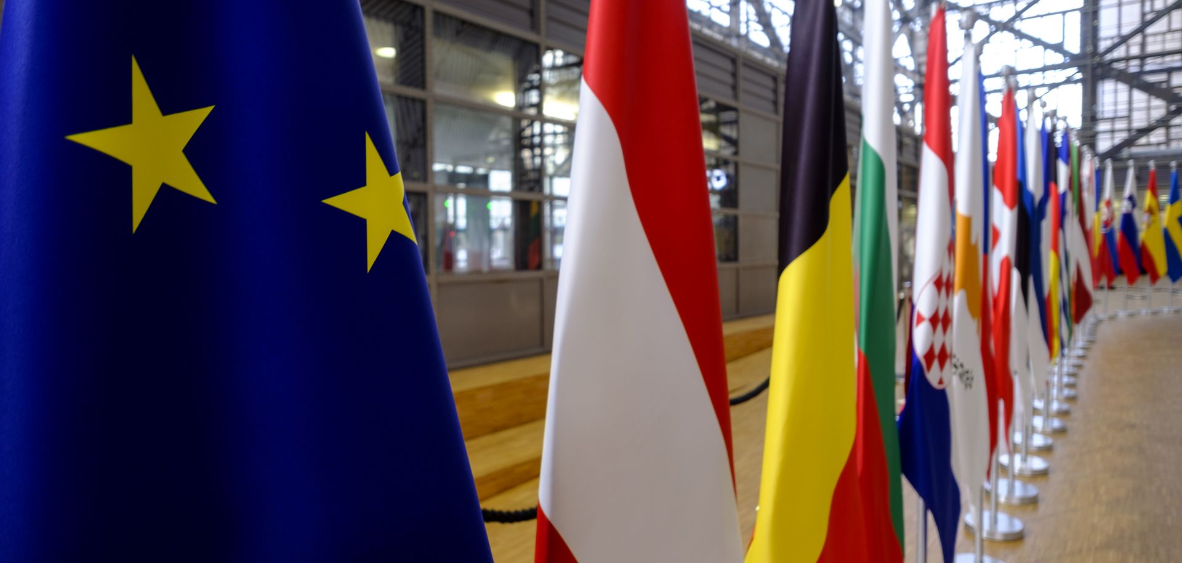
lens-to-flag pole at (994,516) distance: 15.7ft
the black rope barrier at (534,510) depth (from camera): 8.9ft
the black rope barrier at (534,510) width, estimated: 0.1ft
